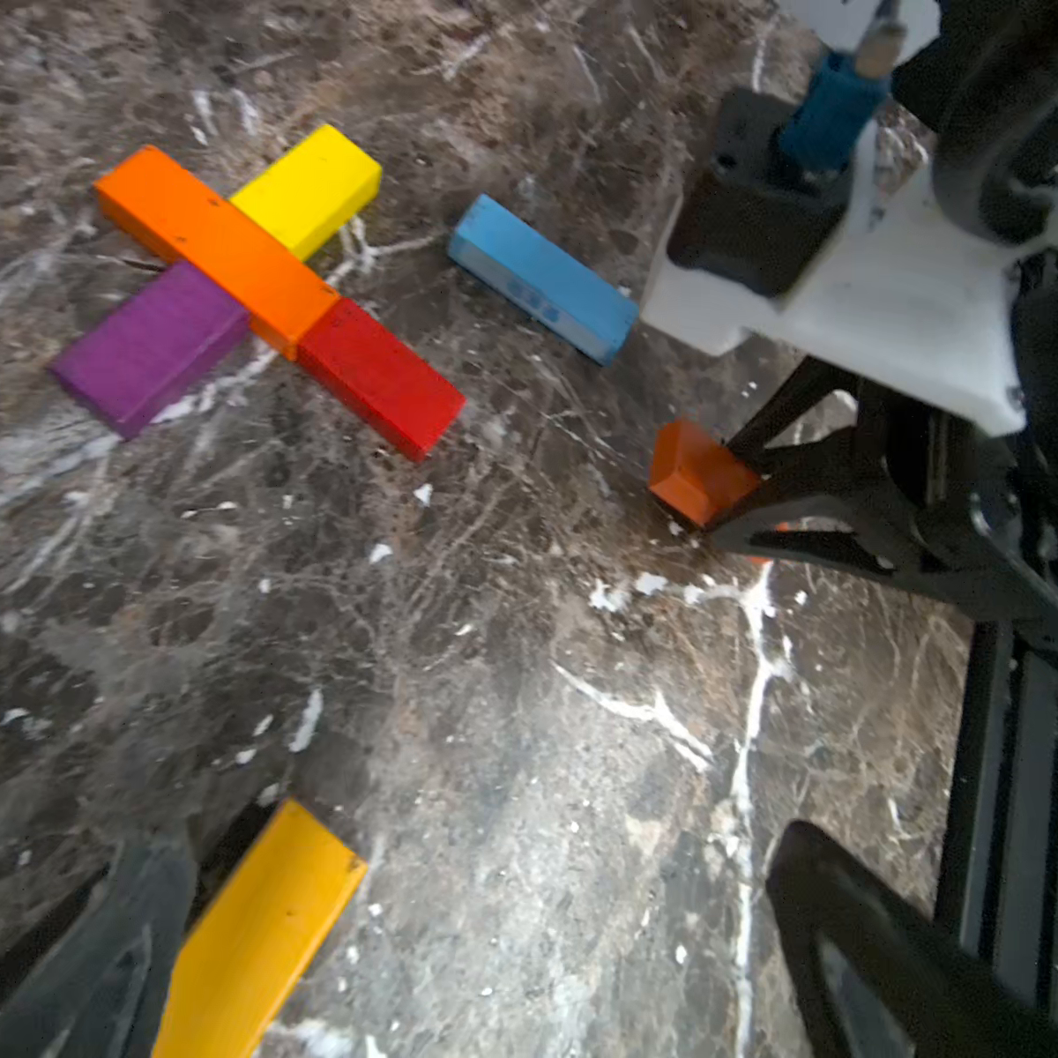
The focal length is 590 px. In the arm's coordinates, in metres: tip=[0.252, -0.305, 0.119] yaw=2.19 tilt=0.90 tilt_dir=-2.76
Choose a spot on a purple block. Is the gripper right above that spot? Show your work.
Purple block: pixel (128, 368)
Where the gripper would land: (377, 812)
Error right in the image ≈ -0.092 m
Error up in the image ≈ 0.127 m
Image right, in the arm's axes = (cos(yaw), sin(yaw)) = (cos(2.19), sin(2.19)) = (-0.580, 0.814)
Image up, in the arm's axes = (-sin(yaw), cos(yaw)) = (-0.814, -0.580)
Move = error right × image right + error up × image up = -0.092 × (-0.580, 0.814) + 0.127 × (-0.814, -0.580) = (-0.050, -0.149) m
New position = tip + move = (0.252, -0.305) + (-0.050, -0.149) = (0.202, -0.454) m
Distance to move = √((-0.050)² + (-0.149)²) = 0.157 m
Lined up (within 0.02 m)? 0.157 ≥ 0.02, so no
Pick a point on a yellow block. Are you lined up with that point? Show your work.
Yellow block: pixel (316, 185)
Where the gripper would land: (377, 812)
Error right in the image ≈ -0.039 m
Error up in the image ≈ 0.218 m
Image right, in the arm's axes = (cos(yaw), sin(yaw)) = (cos(2.19), sin(2.19)) = (-0.580, 0.814)
Image up, in the arm's axes = (-sin(yaw), cos(yaw)) = (-0.814, -0.580)
Move = error right × image right + error up × image up = -0.039 × (-0.580, 0.814) + 0.218 × (-0.814, -0.580) = (-0.155, -0.158) m
New position = tip + move = (0.252, -0.305) + (-0.155, -0.158) = (0.097, -0.463) m
Distance to move = √((-0.155)² + (-0.158)²) = 0.221 m
Lined up (within 0.02 m)? 0.221 ≥ 0.02, so no
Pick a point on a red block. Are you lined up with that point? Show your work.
Red block: pixel (352, 354)
Where the gripper would land: (377, 812)
Error right in the image ≈ -0.020 m
Error up in the image ≈ 0.147 m
Image right, in the arm's axes = (cos(yaw), sin(yaw)) = (cos(2.19), sin(2.19)) = (-0.580, 0.814)
Image up, in the arm's axes = (-sin(yaw), cos(yaw)) = (-0.814, -0.580)
Move = error right × image right + error up × image up = -0.020 × (-0.580, 0.814) + 0.147 × (-0.814, -0.580) = (-0.108, -0.102) m
New position = tip + move = (0.252, -0.305) + (-0.108, -0.102) = (0.144, -0.407) m
Distance to move = √((-0.108)² + (-0.102)²) = 0.149 m
Lined up (within 0.02 m)? 0.149 ≥ 0.02, so no
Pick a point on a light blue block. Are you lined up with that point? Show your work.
Light blue block: pixel (527, 270)
Where the gripper would land: (377, 812)
Error right in the image ≈ 0.053 m
Error up in the image ≈ 0.202 m
Image right, in the arm's axes = (cos(yaw), sin(yaw)) = (cos(2.19), sin(2.19)) = (-0.580, 0.814)
Image up, in the arm's axes = (-sin(yaw), cos(yaw)) = (-0.814, -0.580)
Move = error right × image right + error up × image up = 0.053 × (-0.580, 0.814) + 0.202 × (-0.814, -0.580) = (-0.195, -0.074) m
New position = tip + move = (0.252, -0.305) + (-0.195, -0.074) = (0.057, -0.379) m
Distance to move = √((-0.195)² + (-0.074)²) = 0.209 m
Lined up (within 0.02 m)? 0.209 ≥ 0.02, so no
